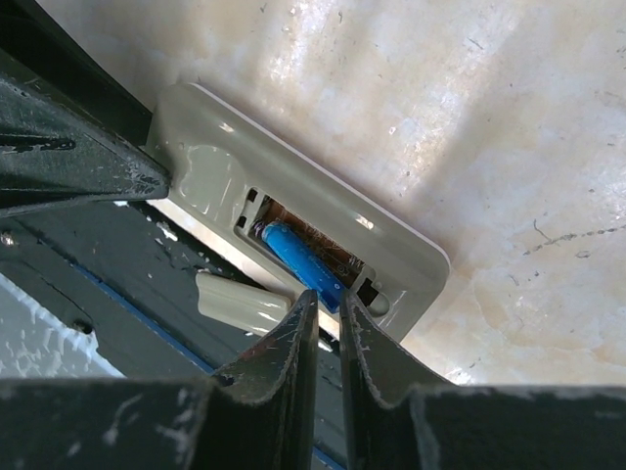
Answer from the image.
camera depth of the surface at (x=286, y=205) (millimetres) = 156
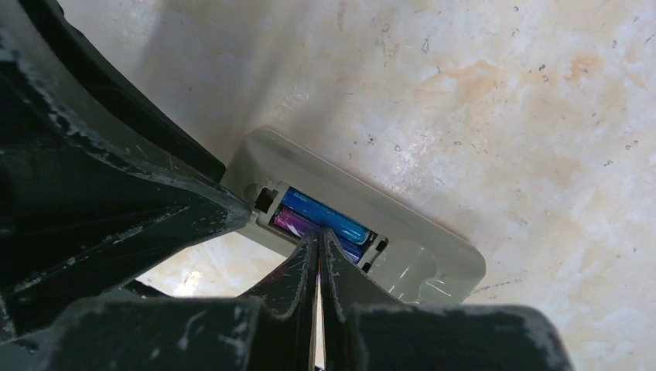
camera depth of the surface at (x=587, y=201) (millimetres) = 169
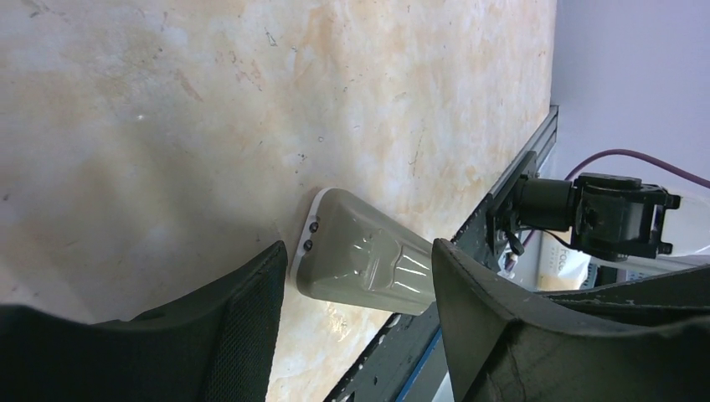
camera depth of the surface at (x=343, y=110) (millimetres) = 173
